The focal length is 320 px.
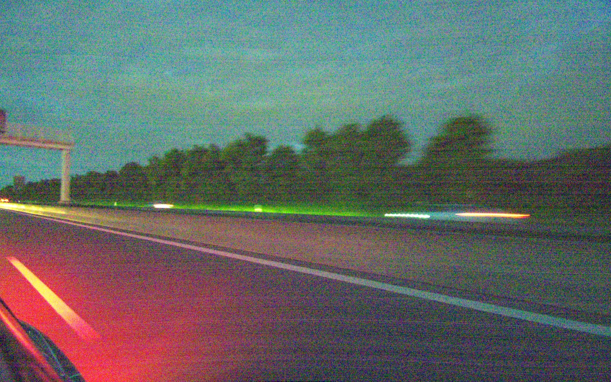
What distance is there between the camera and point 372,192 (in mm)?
32829

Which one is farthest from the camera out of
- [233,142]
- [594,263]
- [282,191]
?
[233,142]

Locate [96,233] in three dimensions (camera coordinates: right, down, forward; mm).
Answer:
(-8145, 1696, 12661)

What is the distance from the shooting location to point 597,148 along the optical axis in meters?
22.6

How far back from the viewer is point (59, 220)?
67.3 feet

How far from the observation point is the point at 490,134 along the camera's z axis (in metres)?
26.6

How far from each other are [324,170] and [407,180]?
9.66 metres

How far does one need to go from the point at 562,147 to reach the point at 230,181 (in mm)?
41460

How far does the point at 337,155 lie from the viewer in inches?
1398

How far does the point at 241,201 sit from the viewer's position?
157 feet

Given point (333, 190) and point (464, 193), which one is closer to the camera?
point (464, 193)

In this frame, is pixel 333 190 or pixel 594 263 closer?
pixel 594 263

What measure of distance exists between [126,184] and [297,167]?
55.1m

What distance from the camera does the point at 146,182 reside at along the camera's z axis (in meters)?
72.3

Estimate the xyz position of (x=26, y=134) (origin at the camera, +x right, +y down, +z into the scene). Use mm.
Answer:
(-23344, -4603, 27071)

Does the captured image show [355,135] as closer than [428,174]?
No

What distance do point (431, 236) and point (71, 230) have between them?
15014 mm

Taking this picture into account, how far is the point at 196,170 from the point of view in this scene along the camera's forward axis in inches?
2291

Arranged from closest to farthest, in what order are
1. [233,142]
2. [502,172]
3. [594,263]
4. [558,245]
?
[594,263], [558,245], [502,172], [233,142]

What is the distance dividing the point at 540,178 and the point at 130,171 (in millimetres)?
77438

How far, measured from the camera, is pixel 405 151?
3190 cm

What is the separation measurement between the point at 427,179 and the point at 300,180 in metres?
16.0

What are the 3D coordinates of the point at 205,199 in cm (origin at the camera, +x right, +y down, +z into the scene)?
(-1599, 156, 5345)
